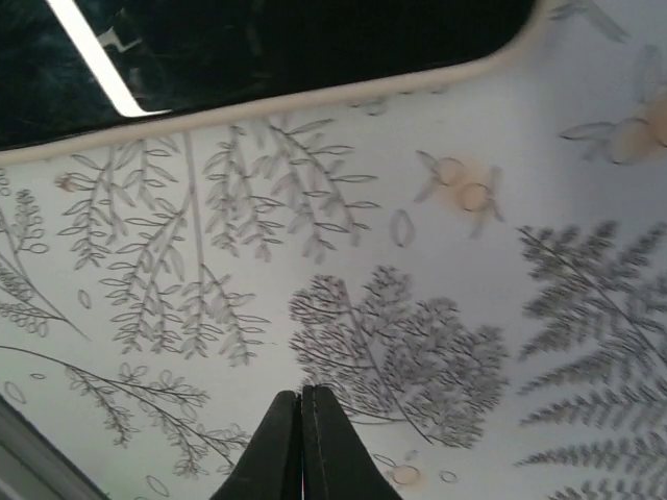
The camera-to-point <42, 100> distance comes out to 3.5 inches.
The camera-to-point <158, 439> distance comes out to 5.4 inches.
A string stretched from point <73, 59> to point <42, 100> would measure 0.5 inches.
